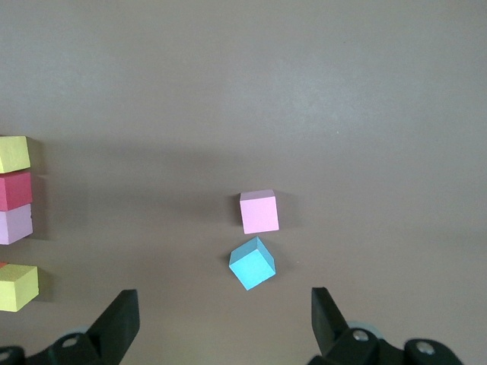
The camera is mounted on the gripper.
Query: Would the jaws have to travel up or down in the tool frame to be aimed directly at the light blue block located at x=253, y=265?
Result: Move down.
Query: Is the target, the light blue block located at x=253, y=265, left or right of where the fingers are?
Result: The light blue block located at x=253, y=265? right.
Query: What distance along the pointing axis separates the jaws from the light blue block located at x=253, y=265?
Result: 0.343 meters more.
